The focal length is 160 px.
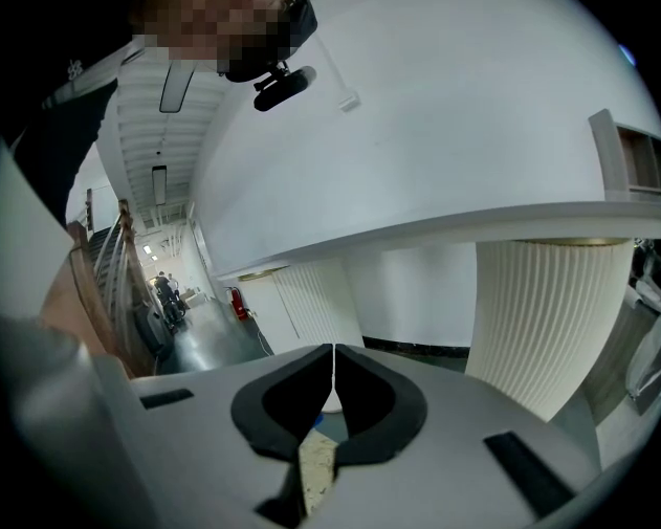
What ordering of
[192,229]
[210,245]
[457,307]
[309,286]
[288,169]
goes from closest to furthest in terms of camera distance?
[309,286], [457,307], [288,169], [210,245], [192,229]

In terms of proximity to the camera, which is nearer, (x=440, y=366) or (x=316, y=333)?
(x=316, y=333)

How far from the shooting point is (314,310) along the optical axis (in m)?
0.463

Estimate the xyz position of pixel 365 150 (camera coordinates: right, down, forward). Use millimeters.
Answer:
(145, -486, 579)

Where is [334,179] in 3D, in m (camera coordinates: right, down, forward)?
(0.019, -0.408, 0.707)

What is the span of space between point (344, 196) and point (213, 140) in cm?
187.1

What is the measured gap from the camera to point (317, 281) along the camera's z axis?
1.518ft

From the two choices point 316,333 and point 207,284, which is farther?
point 207,284

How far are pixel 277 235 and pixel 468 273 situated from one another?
1117 mm

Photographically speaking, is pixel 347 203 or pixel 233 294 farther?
pixel 233 294

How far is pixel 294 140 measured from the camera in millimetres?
750

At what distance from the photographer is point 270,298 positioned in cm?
43.5

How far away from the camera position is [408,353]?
0.771 m

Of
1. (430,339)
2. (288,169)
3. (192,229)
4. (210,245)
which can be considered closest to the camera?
(430,339)

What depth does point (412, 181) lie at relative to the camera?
0.527 m

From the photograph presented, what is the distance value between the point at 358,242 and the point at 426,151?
58.5cm

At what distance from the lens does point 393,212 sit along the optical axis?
610 millimetres

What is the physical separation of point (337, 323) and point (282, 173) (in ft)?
2.954

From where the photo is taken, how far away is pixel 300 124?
693 mm

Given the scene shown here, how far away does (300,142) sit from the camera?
737mm

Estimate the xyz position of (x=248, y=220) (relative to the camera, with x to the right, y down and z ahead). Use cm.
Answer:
(-70.4, -37.9, 125.4)

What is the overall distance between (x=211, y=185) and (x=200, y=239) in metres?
1.448

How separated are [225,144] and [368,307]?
188.9 centimetres
